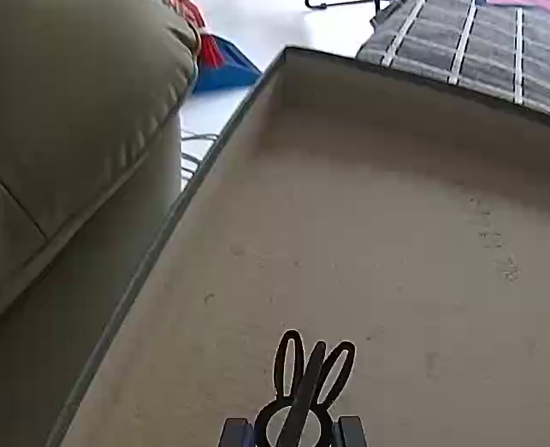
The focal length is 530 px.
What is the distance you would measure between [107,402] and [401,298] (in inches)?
4.30

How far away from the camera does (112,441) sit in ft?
0.47

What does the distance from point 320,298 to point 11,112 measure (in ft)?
1.06

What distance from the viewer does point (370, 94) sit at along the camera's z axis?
25.0 cm

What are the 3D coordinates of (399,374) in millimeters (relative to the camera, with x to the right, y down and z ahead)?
(42, 50, 167)

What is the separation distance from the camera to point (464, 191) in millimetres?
232

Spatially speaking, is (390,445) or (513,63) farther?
(513,63)

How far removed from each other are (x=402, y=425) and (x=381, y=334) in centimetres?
3.4

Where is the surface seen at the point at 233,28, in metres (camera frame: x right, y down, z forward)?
(-0.125, -0.593, 1.524)

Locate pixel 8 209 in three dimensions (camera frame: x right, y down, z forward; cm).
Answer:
(-20.0, -1.6, 36.3)

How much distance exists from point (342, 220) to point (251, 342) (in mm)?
68

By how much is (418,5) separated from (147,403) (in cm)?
37.4

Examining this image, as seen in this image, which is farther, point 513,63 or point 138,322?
point 513,63

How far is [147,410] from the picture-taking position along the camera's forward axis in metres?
0.15

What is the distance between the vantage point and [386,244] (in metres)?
0.21

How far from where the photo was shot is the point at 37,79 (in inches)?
15.73

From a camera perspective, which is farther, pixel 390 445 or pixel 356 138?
pixel 356 138

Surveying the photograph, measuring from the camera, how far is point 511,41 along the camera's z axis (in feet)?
1.22

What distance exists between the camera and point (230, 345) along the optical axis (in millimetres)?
171

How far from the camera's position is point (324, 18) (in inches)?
63.50

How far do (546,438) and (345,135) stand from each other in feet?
0.53

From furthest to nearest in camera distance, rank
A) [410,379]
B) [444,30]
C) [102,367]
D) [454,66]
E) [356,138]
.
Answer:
[444,30], [454,66], [356,138], [410,379], [102,367]

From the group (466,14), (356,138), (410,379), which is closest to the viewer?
(410,379)
